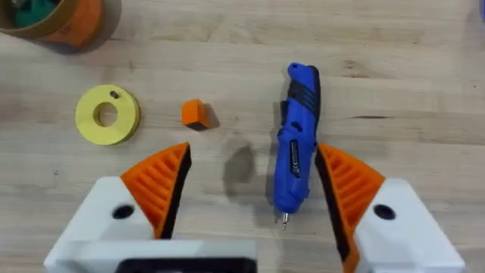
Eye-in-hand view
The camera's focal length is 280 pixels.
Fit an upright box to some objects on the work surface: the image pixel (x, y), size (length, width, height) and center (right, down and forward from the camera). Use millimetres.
- orange cube: [194, 112]; [35, 25, 90]; [-61, -28, 379] mm

